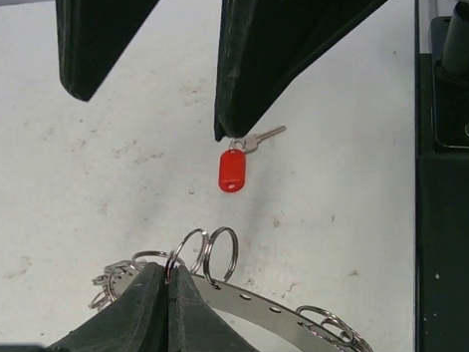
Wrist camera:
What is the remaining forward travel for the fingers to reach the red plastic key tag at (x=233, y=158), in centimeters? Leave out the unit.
20.9
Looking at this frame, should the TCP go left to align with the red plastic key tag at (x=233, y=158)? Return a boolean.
False
